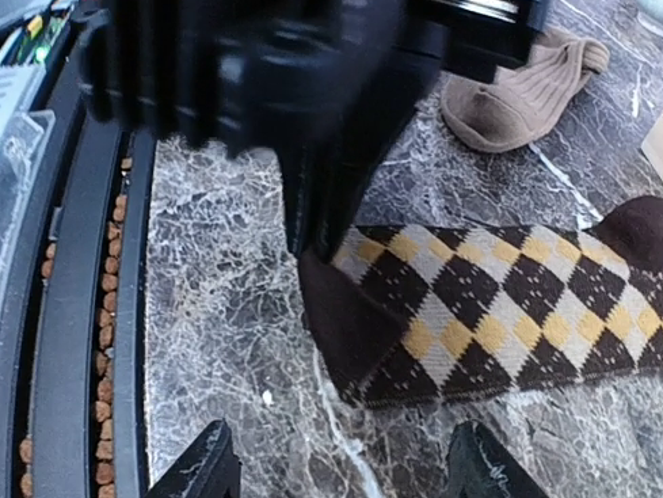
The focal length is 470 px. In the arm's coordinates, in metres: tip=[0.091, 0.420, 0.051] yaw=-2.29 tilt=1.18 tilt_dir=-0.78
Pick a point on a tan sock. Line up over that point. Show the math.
Tan sock: pixel (498, 118)
Going straight down, the gripper lands at: (325, 475)
Gap right in the image ≈ 0.080 m
Gap up in the image ≈ 0.158 m
Image right, in the arm's axes = (cos(yaw), sin(yaw)) = (cos(-2.29), sin(-2.29)) = (-0.659, -0.752)
Image up, in the arm's axes = (-sin(yaw), cos(yaw)) = (0.752, -0.659)
Move = gap right × image right + gap up × image up = 0.080 × (-0.659, -0.752) + 0.158 × (0.752, -0.659) = (0.066, -0.164) m
Target = tip + move = (0.091, 0.420) + (0.066, -0.164) = (0.157, 0.256) m
Distance to move = √(0.066² + (-0.164)²) = 0.177 m
Already lined up (within 0.02 m)? 0.177 ≥ 0.02, so no
